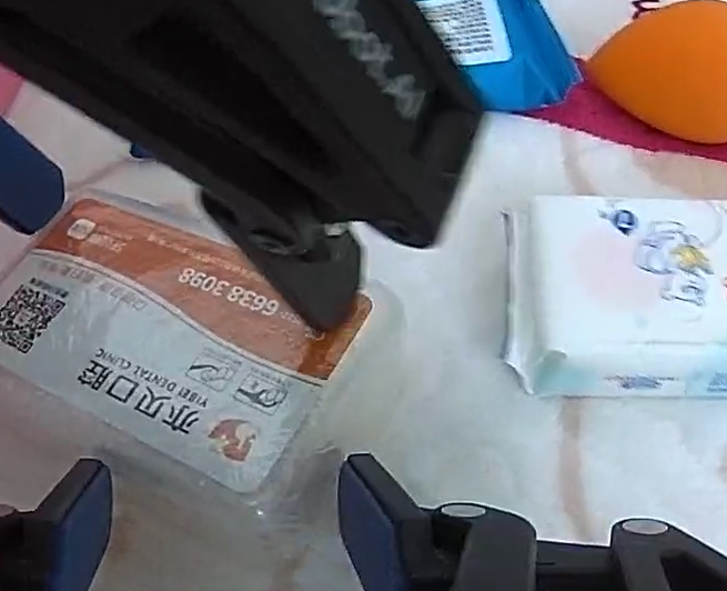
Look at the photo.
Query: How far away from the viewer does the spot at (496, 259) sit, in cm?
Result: 19.7 cm from the camera.
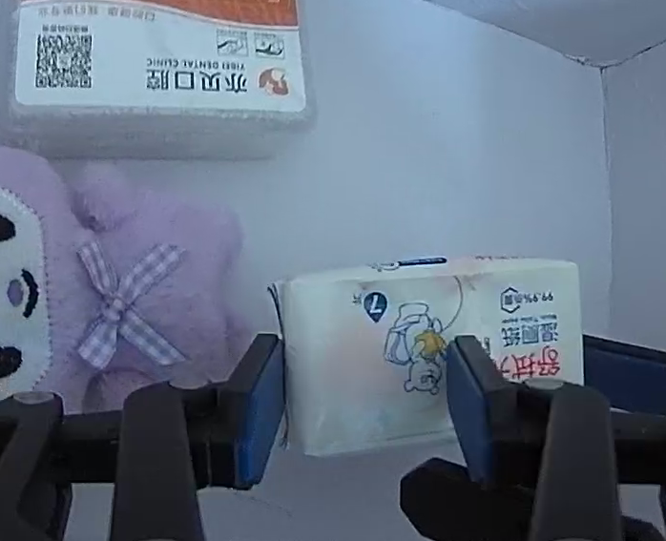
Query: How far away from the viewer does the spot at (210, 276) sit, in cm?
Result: 18.0 cm from the camera.
